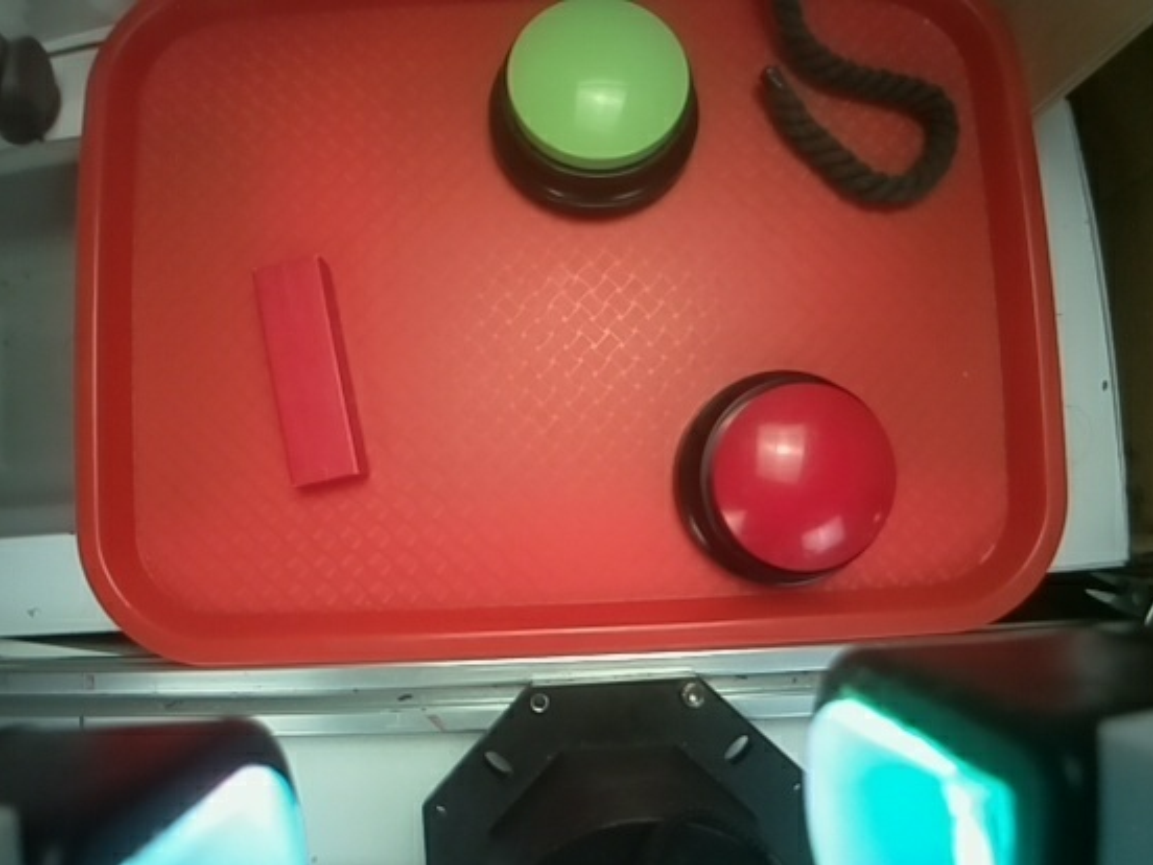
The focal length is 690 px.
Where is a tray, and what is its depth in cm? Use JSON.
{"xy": [556, 619], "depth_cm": 28.1}
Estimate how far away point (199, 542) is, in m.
0.284
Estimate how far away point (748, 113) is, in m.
0.293
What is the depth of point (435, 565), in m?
0.286
